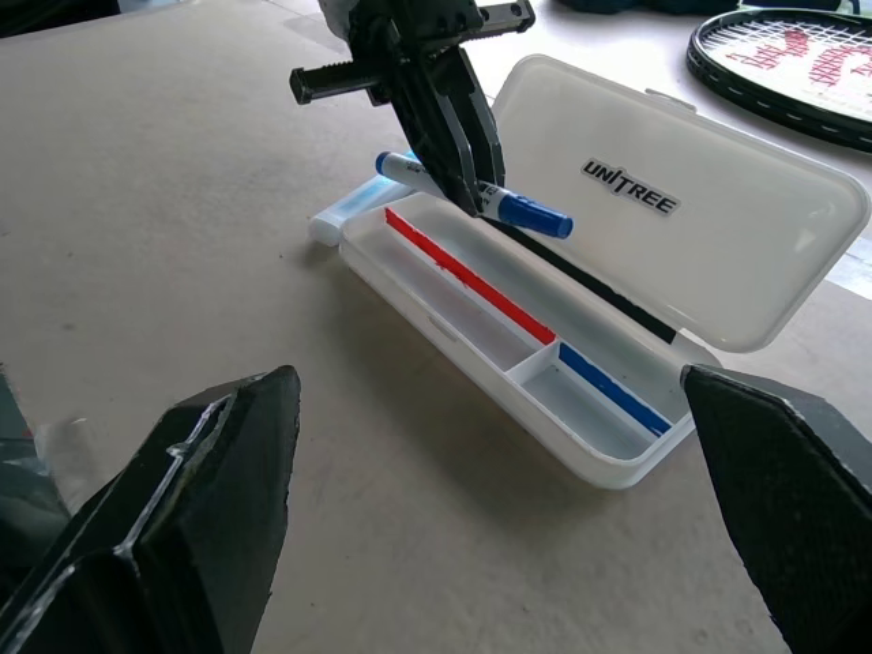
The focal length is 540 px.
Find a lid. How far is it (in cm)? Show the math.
Pixel: (713, 225)
Opposite edges: (622, 295), (700, 118)
Size in pixels = sqrt((700 - 622)^2 + (295 - 118)^2) = 193 px
True size ≈ 9.0 cm
Distance from the camera = focal length * true size / size in pixels = 540 * 9.0 / 193 = 25.2 cm
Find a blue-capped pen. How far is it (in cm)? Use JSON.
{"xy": [507, 207], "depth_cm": 23.8}
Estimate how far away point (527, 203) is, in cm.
23.4
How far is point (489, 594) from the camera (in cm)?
18.4
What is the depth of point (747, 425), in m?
0.08
